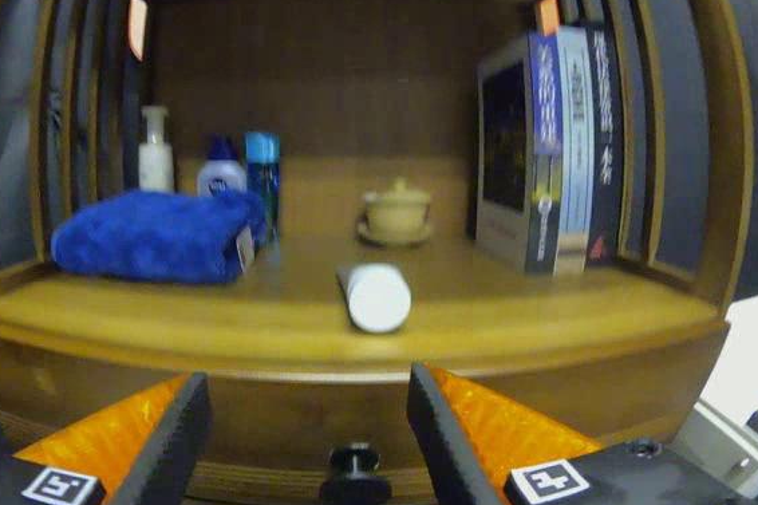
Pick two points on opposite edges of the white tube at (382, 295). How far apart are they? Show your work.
Physical size ≈ 4.4 cm
Edges: (345, 305), (410, 289)
Size in pixels = √((410 - 345)² + (305 - 289)²) = 67 px
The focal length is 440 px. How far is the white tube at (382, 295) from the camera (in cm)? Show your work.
Distance = focal length · physical size / size in pixels = 440 · 4.4 / 67 = 28.9 cm
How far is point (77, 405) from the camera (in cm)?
22.9
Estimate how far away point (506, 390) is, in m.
0.214
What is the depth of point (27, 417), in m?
0.234
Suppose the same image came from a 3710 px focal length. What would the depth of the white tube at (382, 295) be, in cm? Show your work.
Distance = focal length · physical size / size in pixels = 3710 · 4.4 / 67 = 243.6 cm
